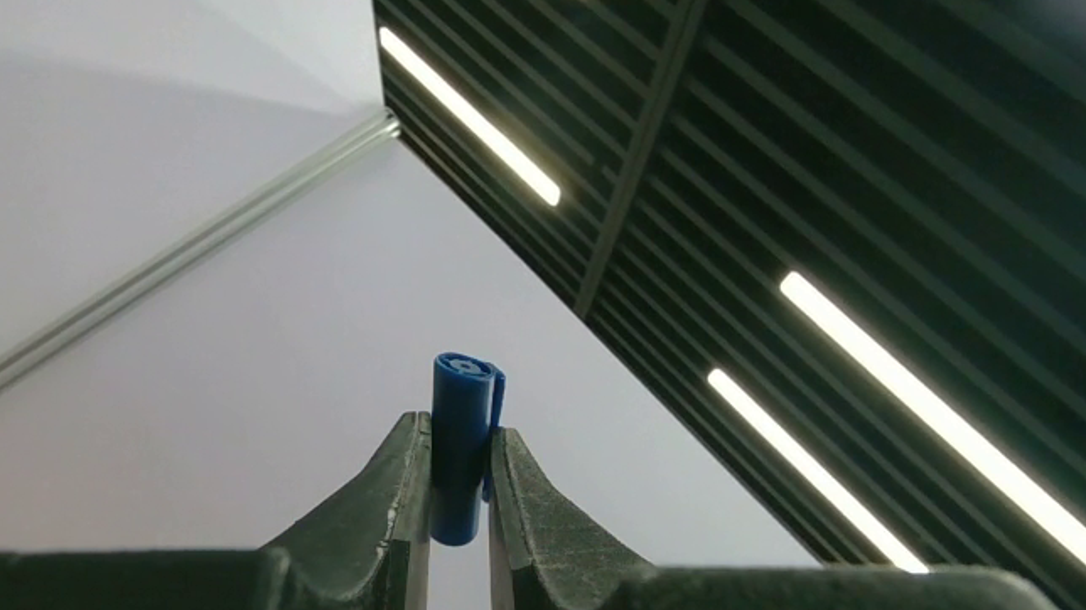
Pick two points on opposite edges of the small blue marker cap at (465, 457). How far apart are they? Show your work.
Real span ≈ 3.8 cm
Edge pixels: (462, 543), (469, 358)
Span in the image = √((469 - 462)² + (543 - 358)²) = 185 px
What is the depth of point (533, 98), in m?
2.534
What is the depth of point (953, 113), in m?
1.461
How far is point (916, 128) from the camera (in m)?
1.522
